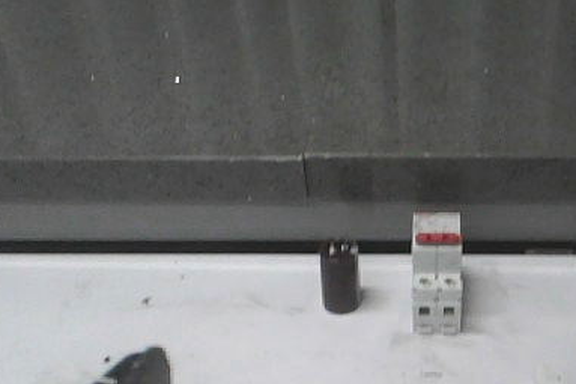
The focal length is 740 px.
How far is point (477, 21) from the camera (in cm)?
81.7
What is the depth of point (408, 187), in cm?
58.2
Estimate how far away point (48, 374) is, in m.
0.523
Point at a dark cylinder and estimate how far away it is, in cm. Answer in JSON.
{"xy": [339, 253], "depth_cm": 54.3}
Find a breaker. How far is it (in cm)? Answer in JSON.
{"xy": [436, 231], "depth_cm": 52.6}
